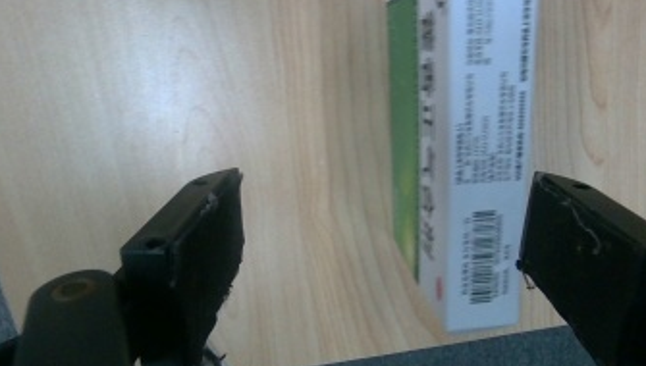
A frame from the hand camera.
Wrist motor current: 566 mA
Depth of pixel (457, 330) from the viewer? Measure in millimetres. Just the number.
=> 156
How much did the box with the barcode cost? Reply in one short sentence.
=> I can't tell its price from the photo.
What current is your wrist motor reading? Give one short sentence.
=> My wrist motor current reads 566 mA.
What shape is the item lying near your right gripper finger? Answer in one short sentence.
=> It is a long rectangular box.
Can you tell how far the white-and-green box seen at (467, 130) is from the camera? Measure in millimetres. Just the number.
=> 136
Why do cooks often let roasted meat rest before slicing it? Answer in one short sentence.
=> Resting helps the meat hold on to its juices when it is cut.
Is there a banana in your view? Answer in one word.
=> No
